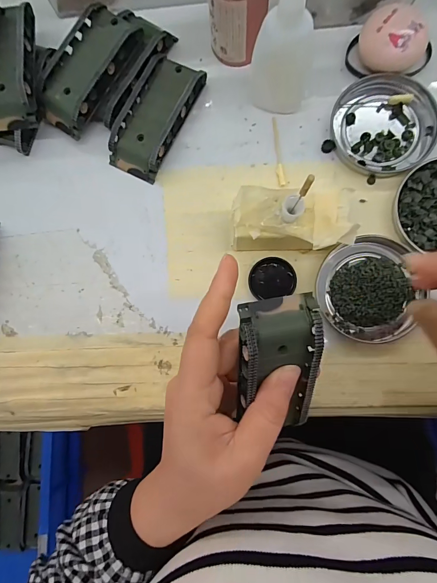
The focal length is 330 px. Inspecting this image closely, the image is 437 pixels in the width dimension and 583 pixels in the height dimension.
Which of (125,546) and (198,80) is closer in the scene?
(125,546)

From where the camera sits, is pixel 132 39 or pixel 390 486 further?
pixel 390 486

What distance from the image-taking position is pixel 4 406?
24.7 cm

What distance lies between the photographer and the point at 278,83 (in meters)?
0.261

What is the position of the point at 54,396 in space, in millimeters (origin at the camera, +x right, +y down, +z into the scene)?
(-131, 84, 246)

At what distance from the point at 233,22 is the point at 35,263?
0.239 meters

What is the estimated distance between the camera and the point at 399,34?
26.5cm

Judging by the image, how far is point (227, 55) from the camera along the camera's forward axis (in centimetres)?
28.8

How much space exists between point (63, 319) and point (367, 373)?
9.64 inches

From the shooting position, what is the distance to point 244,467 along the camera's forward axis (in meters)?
0.166

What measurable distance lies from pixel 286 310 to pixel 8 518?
55.0cm

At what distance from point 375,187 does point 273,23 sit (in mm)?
132

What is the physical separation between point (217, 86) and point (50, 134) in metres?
0.150

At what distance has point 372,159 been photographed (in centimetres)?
27.4

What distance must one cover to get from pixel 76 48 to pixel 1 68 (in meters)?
0.061

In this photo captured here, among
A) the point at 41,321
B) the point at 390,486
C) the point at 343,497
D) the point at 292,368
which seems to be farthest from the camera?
the point at 390,486

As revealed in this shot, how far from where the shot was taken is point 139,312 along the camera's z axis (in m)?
0.262

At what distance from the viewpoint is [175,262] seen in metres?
0.268

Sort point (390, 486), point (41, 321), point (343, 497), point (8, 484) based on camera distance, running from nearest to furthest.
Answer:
1. point (343, 497)
2. point (41, 321)
3. point (390, 486)
4. point (8, 484)

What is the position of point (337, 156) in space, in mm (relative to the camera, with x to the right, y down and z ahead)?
(95, -105, 275)

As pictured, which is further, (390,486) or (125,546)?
(390,486)

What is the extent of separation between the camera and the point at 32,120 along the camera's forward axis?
0.275 m

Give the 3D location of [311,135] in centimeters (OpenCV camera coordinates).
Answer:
(7.4, -12.4, 28.0)
